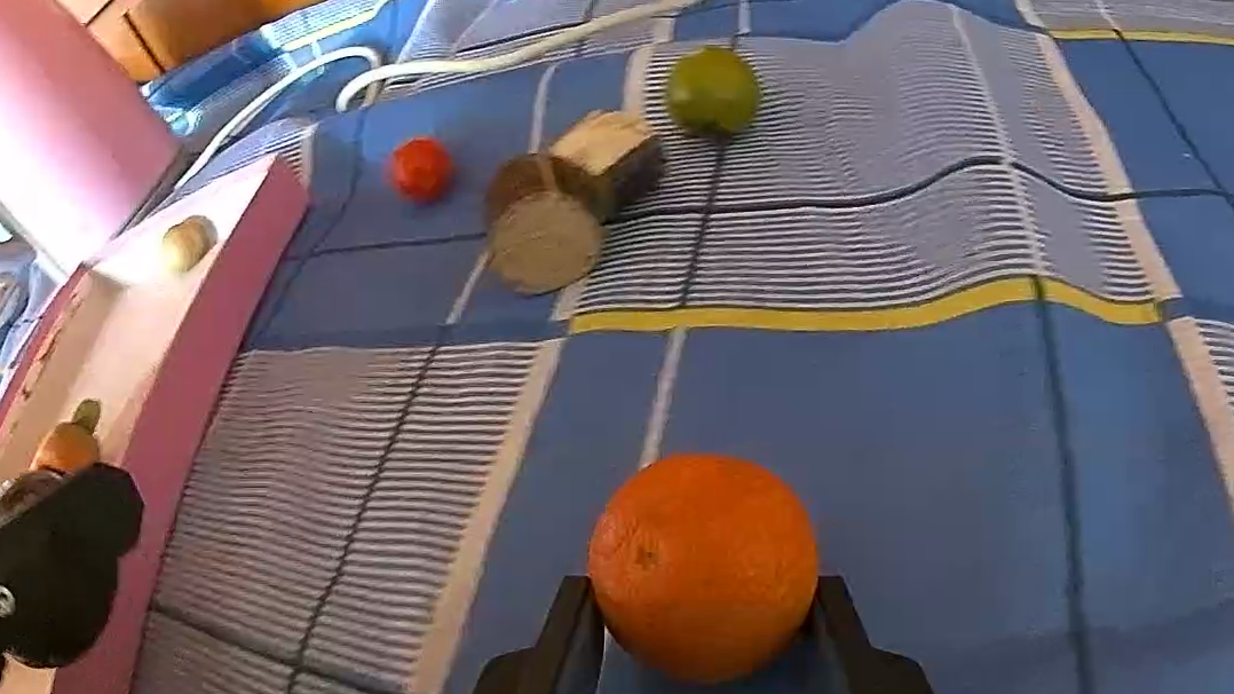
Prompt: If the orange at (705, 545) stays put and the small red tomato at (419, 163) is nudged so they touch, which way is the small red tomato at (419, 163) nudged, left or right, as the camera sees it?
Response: right

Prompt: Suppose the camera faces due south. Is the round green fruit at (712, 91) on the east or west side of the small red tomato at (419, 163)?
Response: west

